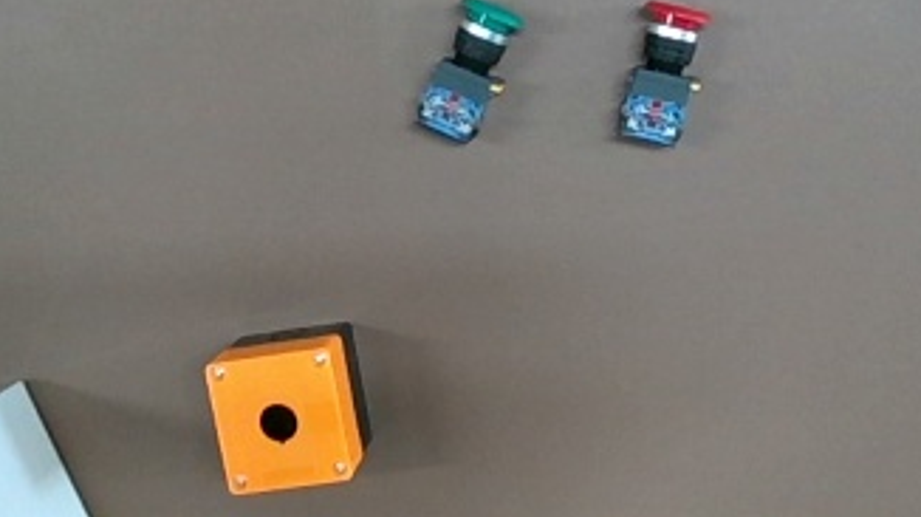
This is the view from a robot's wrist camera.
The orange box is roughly 84 mm across.
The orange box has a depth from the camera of 613 mm.
